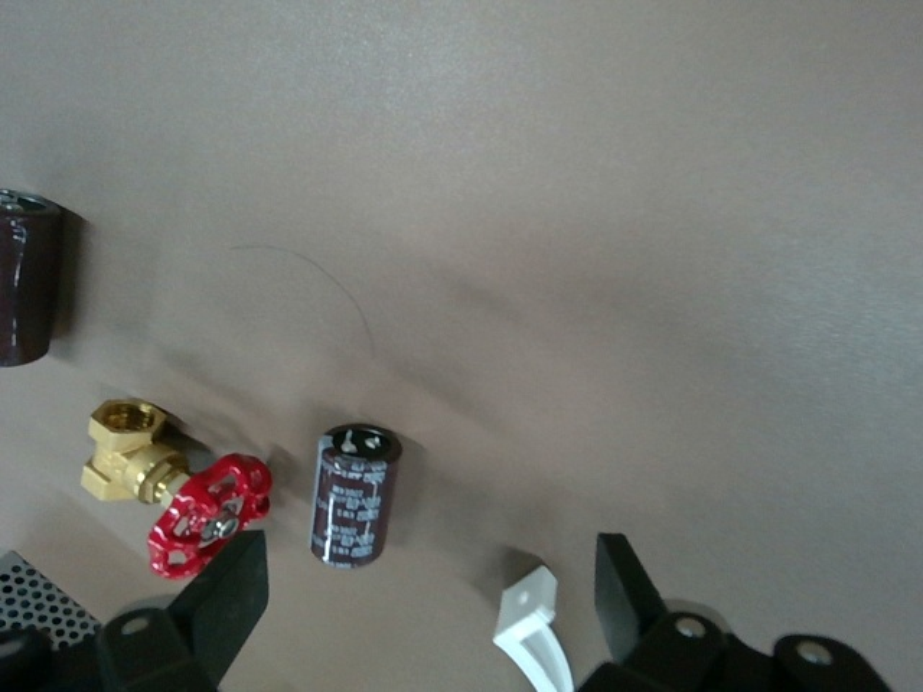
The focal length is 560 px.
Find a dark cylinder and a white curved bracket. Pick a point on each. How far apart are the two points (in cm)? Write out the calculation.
Dark cylinder: at (26, 278), depth ≈ 20.5 cm
White curved bracket: at (530, 624), depth ≈ 20.4 cm
Difference across the image ≈ 22.5 cm
Depth difference = 20.5 − 20.4 = 0.1 cm
Total distance = √(difference across the image² + depth difference²) = √(22.5² + 0.1²) = 22.5 cm
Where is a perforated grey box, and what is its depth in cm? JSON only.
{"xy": [36, 594], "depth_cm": 27.0}
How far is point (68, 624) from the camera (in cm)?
27.1
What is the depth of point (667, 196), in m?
0.18
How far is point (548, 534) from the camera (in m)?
0.22
